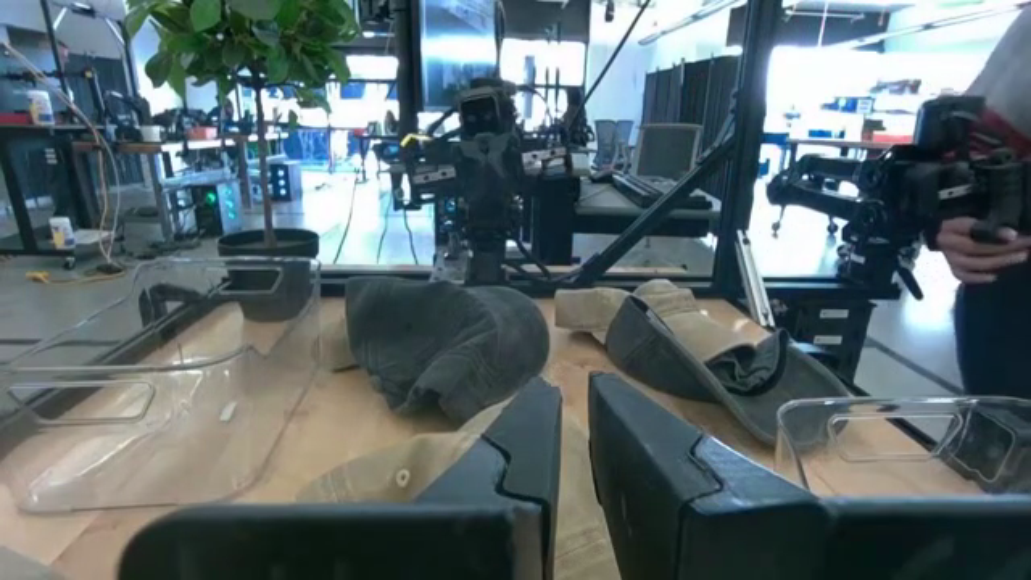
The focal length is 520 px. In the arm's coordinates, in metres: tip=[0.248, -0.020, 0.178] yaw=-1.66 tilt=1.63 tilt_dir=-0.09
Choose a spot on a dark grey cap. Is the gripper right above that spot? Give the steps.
Dark grey cap: at (453, 340)
Spot straight below the gripper: below the image
Error right in the image ≈ -0.066 m
Error up in the image ≈ 0.321 m
Image right, in the arm's axes = (cos(yaw), sin(yaw)) = (cos(-1.66), sin(-1.66)) = (-0.089, -0.996)
Image up, in the arm's axes = (-sin(yaw), cos(yaw)) = (0.996, -0.089)
Move = error right × image right + error up × image up = -0.066 × (-0.089, -0.996) + 0.321 × (0.996, -0.089) = (0.326, 0.037) m
Target = tip + move = (0.248, -0.020) + (0.326, 0.037) = (0.574, 0.017) m
Distance to move = √(0.326² + 0.037²) = 0.328 m
Lined up (within 0.02 m)? 0.328 ≥ 0.02, so no
